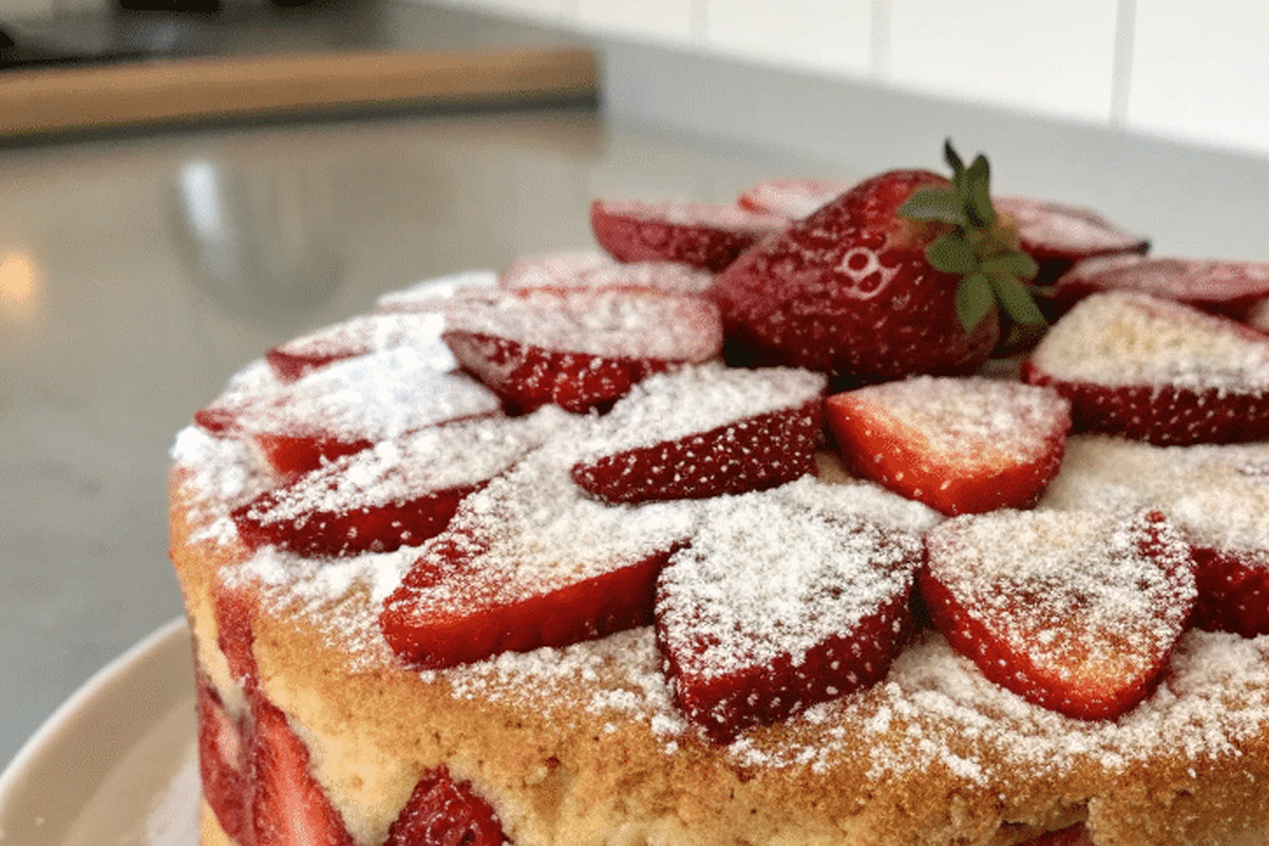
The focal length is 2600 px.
Next: overall length of the whole strawberry near x=883, y=280.
1. 47 millimeters 2. 29 millimeters 3. 77 millimeters
1
Give me the width of the whole strawberry near x=883, y=280, please.
1. 10 millimeters 2. 53 millimeters 3. 17 millimeters 4. 30 millimeters
4
How far away does the sliced strawberry near x=1180, y=376 sit from the point where this was shot?
1. 262 millimeters 2. 396 millimeters 3. 173 millimeters 4. 114 millimeters
2
Tell me how far into the scene the round layer cake near x=892, y=741 sits, measured from the camera.
1. 221 millimeters 2. 319 millimeters
2
